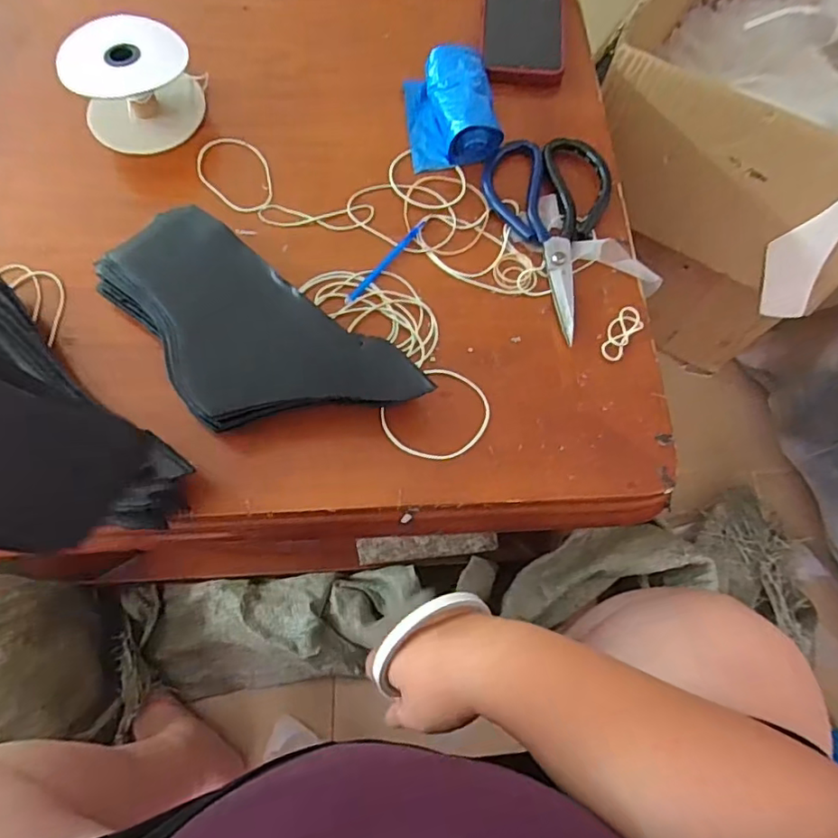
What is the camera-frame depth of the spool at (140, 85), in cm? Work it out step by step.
Opposite edges: (57, 77), (205, 78)
Actual size parallel to the image plane ≈ 12.7 cm
Size in pixels = √((205 − 57)² + (78 − 77)²) = 148 px
Focal length ≈ 580 px
Distance = focal length × actual size / size in pixels = 580 × 12.7 / 148 = 49.8 cm
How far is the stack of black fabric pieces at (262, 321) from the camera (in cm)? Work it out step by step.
Opposite edges: (159, 213), (417, 399)
Actual size parallel to the image plane ≈ 22.7 cm
Size in pixels = √((417 − 159)² + (399 − 213)²) = 318 px
Distance = focal length × actual size / size in pixels = 580 × 22.7 / 318 = 41.4 cm
